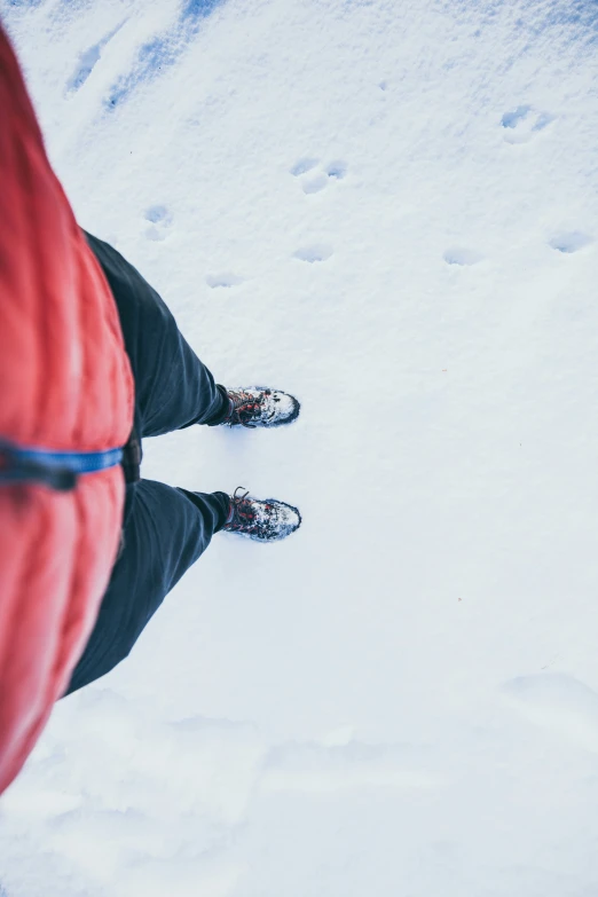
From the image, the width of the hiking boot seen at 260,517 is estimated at 0.12 meters.
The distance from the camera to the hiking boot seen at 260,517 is 1.68 meters.
